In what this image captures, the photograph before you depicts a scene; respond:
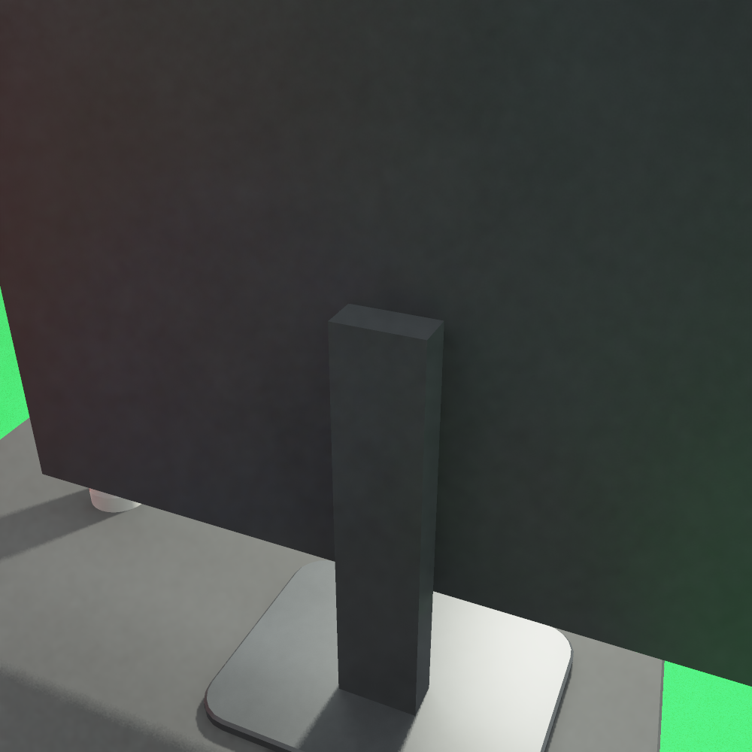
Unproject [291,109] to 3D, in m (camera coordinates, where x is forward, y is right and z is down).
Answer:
(0.431, -0.042, -0.133)

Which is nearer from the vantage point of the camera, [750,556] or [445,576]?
[750,556]

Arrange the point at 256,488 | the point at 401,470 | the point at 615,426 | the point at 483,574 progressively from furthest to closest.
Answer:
the point at 256,488
the point at 483,574
the point at 401,470
the point at 615,426

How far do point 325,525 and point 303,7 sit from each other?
12.04 inches

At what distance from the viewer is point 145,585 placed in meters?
0.68

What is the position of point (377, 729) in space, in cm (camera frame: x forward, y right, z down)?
(54.7, 0.1, 22.5)

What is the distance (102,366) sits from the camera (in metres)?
0.57

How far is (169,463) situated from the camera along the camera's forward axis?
0.58m

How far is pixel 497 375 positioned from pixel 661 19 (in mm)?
184

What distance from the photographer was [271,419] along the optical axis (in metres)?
0.53

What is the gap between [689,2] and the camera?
340 mm

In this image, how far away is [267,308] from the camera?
0.49 meters

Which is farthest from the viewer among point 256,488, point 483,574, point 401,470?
point 256,488

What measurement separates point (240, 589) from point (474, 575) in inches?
9.13

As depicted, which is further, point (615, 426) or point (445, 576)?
point (445, 576)

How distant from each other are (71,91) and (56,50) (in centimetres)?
2.2

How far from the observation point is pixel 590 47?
0.36m

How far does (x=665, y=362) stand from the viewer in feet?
1.34

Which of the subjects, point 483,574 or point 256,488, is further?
point 256,488

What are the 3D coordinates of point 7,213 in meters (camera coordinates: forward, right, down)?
(0.544, -0.233, -0.102)

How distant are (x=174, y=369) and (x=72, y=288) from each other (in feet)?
0.28

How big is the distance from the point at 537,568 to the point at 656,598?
67mm

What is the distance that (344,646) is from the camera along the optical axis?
554 mm
